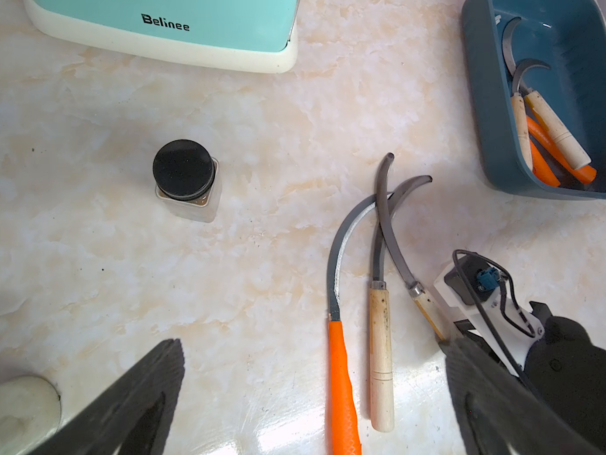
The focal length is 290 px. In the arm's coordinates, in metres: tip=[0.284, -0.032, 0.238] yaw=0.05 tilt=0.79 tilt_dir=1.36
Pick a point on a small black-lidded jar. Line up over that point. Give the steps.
Small black-lidded jar: at (184, 171)
Going straight down, the gripper lands at: (257, 307)
Error right in the picture ≈ -0.066 m
Error up in the picture ≈ 0.096 m
Picture right, in the arm's axes = (cos(yaw), sin(yaw)) = (cos(0.05), sin(0.05)) = (0.999, 0.050)
Picture up, in the arm's axes = (-sin(yaw), cos(yaw)) = (-0.050, 0.999)
Move = error right × picture right + error up × picture up = -0.066 × (0.999, 0.050) + 0.096 × (-0.050, 0.999) = (-0.071, 0.093) m
Goal = tip + move = (0.284, -0.032) + (-0.071, 0.093) = (0.213, 0.061) m
Distance to move = √((-0.071)² + 0.093²) = 0.117 m
Lined up before the move (within 0.02 m)? 0.117 ≥ 0.02, so no
